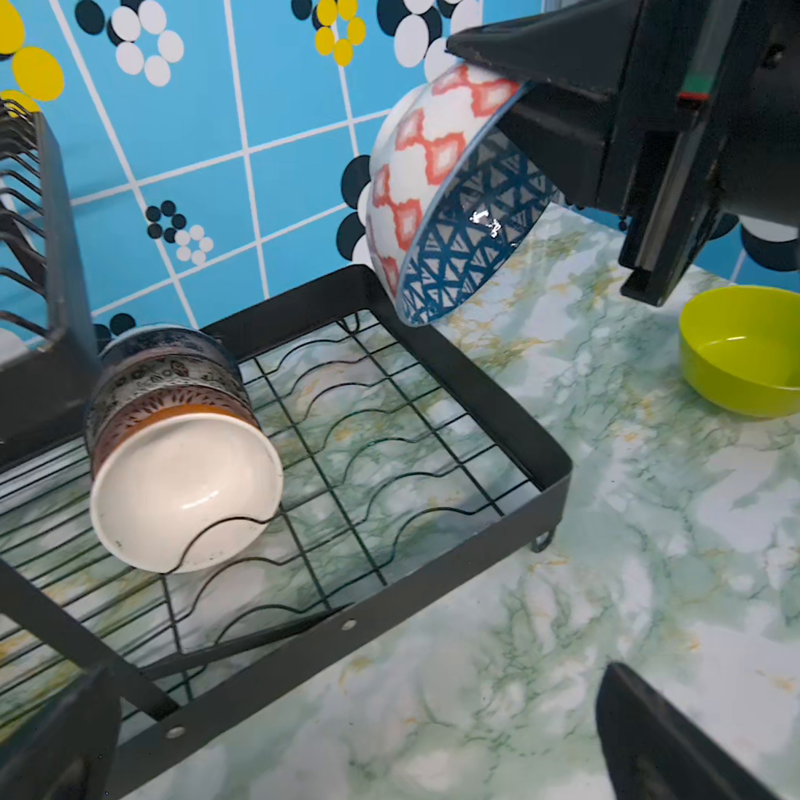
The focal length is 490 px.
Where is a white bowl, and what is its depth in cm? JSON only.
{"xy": [184, 491], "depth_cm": 35.9}
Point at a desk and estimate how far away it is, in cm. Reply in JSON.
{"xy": [720, 568], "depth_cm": 30.5}
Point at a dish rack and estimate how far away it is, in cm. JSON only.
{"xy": [380, 608], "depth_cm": 26.9}
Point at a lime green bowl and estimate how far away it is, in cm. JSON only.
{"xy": [753, 357], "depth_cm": 40.2}
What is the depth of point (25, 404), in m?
0.125
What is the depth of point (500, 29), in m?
0.158
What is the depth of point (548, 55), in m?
0.143
